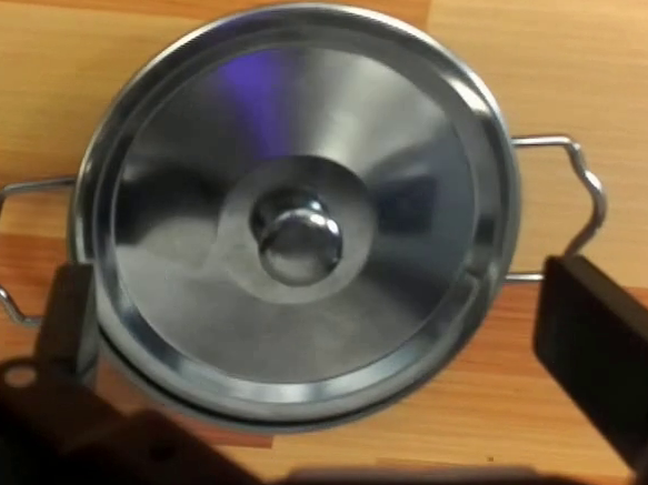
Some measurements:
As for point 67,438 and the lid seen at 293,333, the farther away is the lid seen at 293,333.
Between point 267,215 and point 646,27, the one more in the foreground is point 267,215.
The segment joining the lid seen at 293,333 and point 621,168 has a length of 10.7 cm.
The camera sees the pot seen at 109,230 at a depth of 18.0 cm.
